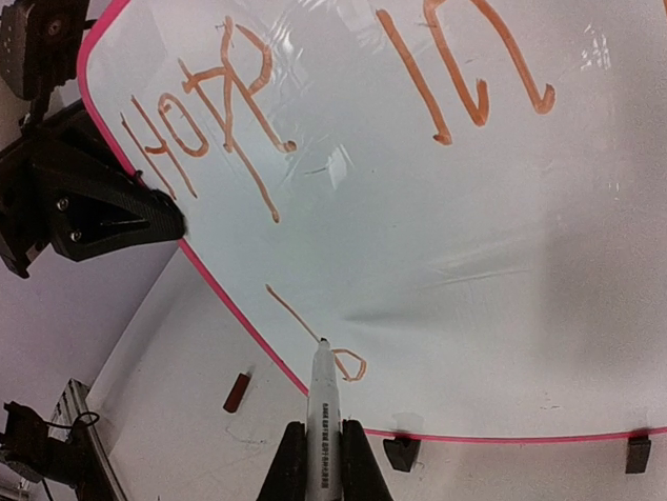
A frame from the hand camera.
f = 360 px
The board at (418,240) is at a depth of 114 mm.
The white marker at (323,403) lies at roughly 105 mm from the camera.
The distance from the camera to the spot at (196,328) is 453 mm.
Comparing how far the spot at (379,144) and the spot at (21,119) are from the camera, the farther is the spot at (21,119).
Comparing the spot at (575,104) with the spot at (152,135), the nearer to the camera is the spot at (575,104).
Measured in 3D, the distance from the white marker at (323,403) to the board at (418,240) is 59 mm.
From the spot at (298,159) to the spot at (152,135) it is 62 mm.
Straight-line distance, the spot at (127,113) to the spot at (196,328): 384 mm.
